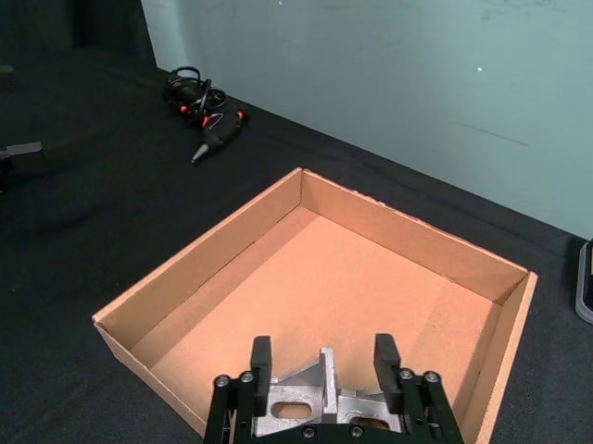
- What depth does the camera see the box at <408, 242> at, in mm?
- 294 mm
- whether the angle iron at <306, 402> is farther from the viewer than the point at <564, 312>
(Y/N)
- N
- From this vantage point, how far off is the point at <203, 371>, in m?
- 0.22 m
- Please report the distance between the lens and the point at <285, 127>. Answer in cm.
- 47 cm
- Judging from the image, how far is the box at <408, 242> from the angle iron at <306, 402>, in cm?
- 15 cm
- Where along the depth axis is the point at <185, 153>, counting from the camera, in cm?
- 41 cm
